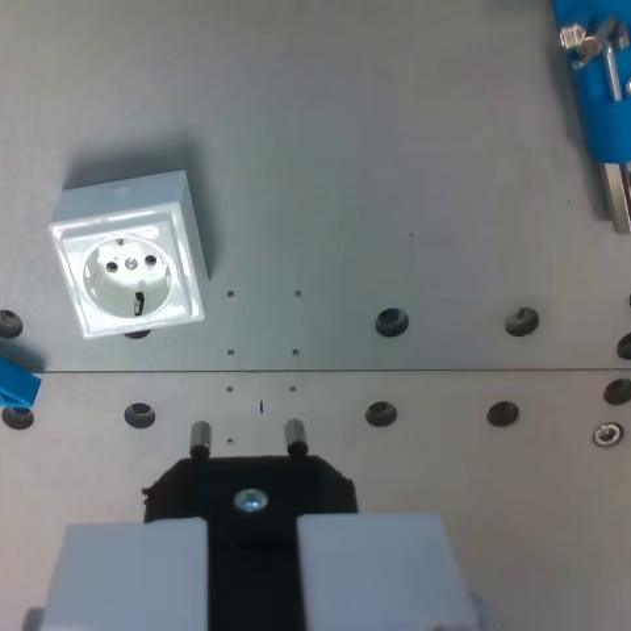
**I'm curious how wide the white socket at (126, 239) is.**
67 mm

